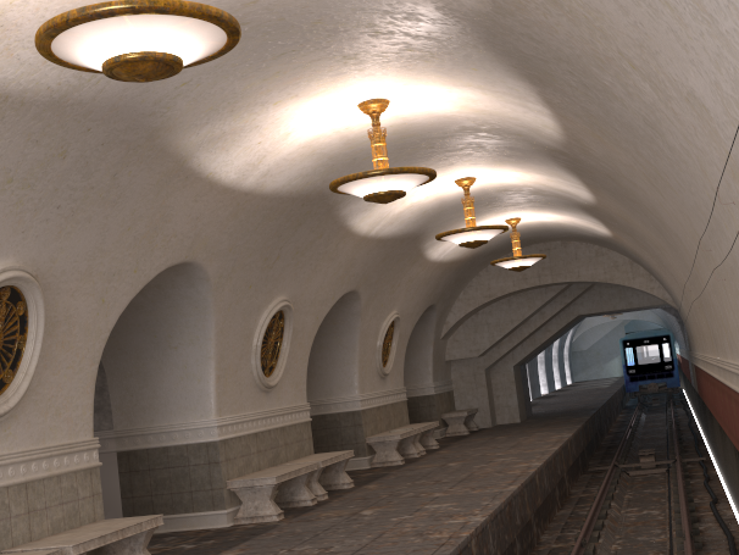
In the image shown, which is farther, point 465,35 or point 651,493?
point 651,493

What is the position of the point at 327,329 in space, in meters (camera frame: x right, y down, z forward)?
(-0.70, 0.87, 17.97)

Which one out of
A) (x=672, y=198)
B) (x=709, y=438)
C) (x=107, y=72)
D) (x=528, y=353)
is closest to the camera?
(x=107, y=72)

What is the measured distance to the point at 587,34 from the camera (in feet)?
18.5

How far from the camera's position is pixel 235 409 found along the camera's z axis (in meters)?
12.9

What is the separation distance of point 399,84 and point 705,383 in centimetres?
1067

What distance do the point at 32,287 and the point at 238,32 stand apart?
3783 mm

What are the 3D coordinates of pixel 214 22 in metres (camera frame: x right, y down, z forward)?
(-0.75, -1.22, 5.20)

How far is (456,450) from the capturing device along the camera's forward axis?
64.2 feet

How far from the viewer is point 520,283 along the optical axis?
2405cm

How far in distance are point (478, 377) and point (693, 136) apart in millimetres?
20759

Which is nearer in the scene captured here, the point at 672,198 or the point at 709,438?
the point at 672,198

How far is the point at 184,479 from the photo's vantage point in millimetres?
12366

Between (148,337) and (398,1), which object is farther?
(148,337)

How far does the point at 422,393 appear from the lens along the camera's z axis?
941 inches

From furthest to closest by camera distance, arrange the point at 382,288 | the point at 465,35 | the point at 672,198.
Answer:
the point at 382,288, the point at 672,198, the point at 465,35

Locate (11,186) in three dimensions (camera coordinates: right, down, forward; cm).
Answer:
(-253, -65, 767)

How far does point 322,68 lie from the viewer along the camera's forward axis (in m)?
8.84

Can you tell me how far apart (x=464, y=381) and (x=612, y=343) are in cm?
3643

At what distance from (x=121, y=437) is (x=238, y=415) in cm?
138

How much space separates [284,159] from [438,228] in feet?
23.8

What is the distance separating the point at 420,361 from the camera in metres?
23.9

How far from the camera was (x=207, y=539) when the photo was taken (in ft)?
37.0
